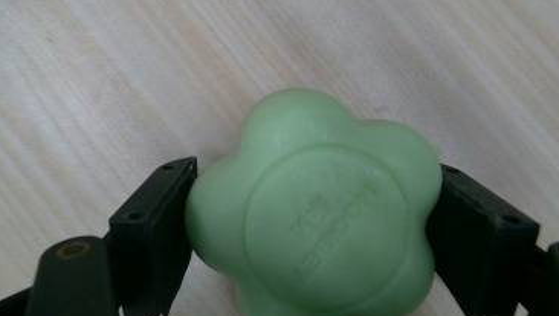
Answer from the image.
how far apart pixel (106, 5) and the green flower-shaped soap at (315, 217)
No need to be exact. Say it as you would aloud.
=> ninety-nine millimetres
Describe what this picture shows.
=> A black gripper holds a light green, flower-shaped object with a round raised centre above a pale wooden surface.
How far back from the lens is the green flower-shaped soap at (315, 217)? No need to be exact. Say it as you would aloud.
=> sixty-seven millimetres
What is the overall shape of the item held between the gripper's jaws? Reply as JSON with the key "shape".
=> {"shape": "flower"}
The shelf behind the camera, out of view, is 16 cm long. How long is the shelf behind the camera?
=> The shelf behind the camera is 16 cm long.
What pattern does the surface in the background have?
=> It has a pale wood-grain pattern with diagonal streaks.
